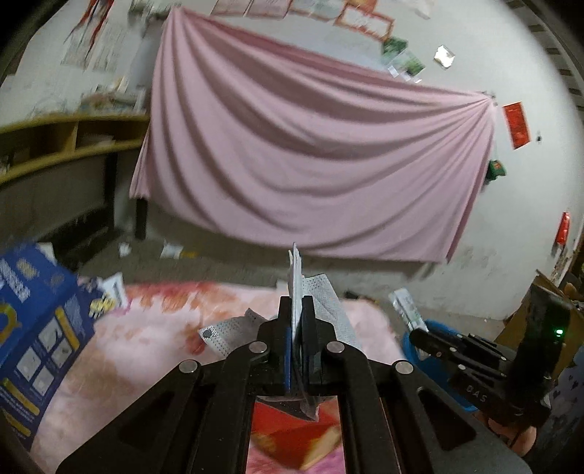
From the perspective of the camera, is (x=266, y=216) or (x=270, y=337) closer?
(x=270, y=337)

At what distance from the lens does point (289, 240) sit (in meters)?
1.051

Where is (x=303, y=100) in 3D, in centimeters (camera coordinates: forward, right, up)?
(82.7, 4.5, 63.6)

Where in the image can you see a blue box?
(33, 321)

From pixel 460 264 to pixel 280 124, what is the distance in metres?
1.411

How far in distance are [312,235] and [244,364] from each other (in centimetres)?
99.1

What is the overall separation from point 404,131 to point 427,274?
88.8cm

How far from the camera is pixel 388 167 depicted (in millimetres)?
958

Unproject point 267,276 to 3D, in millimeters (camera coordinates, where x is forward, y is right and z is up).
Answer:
(1213, -142, -172)

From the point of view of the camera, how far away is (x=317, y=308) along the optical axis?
13.1 centimetres

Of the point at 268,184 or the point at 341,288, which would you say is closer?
the point at 268,184

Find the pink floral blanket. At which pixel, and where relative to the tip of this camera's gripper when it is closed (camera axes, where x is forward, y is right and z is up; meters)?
[146, 328], offset (0.065, -0.162, -0.057)

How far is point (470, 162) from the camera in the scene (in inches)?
34.69

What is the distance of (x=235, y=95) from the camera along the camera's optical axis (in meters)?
0.793

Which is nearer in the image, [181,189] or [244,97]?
[244,97]

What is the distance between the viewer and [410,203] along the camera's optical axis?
997 mm

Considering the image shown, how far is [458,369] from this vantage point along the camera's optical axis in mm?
113

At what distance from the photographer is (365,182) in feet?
3.236

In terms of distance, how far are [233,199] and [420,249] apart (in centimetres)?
100.6

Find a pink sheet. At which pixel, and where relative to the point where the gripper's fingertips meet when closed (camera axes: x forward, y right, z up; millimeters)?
(310, 153), offset (807, 79, 445)
